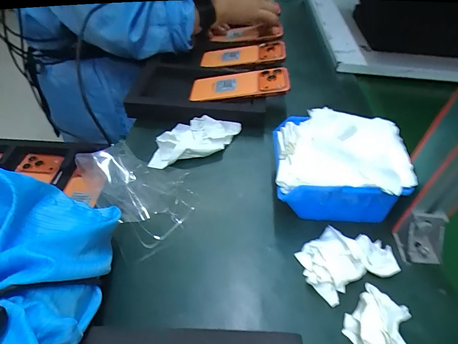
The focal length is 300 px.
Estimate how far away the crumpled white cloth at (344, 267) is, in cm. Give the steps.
Edges: (305, 281), (380, 241)
Actual size ~ 8.7 cm
Size in pixels = sqrt((380 - 305)**2 + (281 - 241)**2) = 85 px
Distance from the camera = focal length * actual size / size in pixels = 300 * 8.7 / 85 = 30.7 cm
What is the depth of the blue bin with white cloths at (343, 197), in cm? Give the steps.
Edges: (276, 127), (381, 221)
Actual size ~ 16.8 cm
Size in pixels = sqrt((381 - 276)**2 + (221 - 127)**2) = 141 px
Distance from the camera = focal length * actual size / size in pixels = 300 * 16.8 / 141 = 35.7 cm
